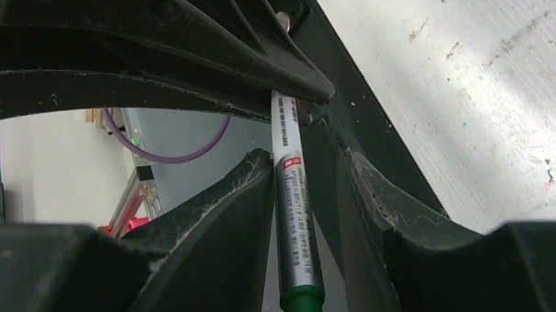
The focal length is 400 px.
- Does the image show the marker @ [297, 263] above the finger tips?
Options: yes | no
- no
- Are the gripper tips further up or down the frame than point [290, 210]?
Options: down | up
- up
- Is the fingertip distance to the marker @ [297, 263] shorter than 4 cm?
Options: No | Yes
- No
